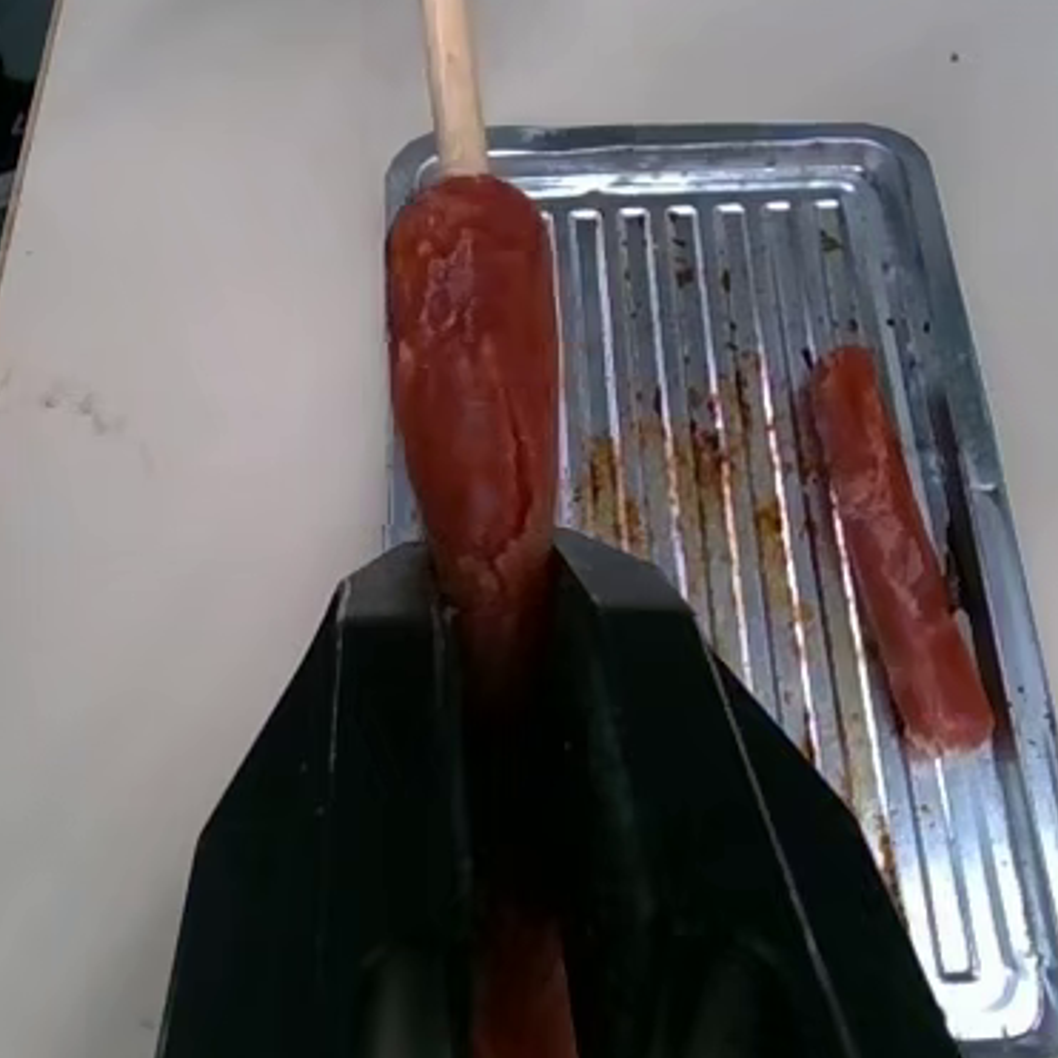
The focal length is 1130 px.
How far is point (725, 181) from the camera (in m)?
0.295
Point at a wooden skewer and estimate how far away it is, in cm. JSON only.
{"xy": [454, 64], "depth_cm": 11.1}
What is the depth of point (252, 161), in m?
0.322
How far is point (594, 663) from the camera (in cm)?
7.0
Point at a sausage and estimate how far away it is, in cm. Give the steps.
Position in the image: (928, 665)
Opposite edges: (824, 356), (957, 751)
Apparent span = √((957 - 824)² + (751 - 356)²) = 417 px
Physical span ≈ 9.3 cm
Distance = focal length × physical span / apparent span = 1130 × 9.3 / 417 = 25.2 cm
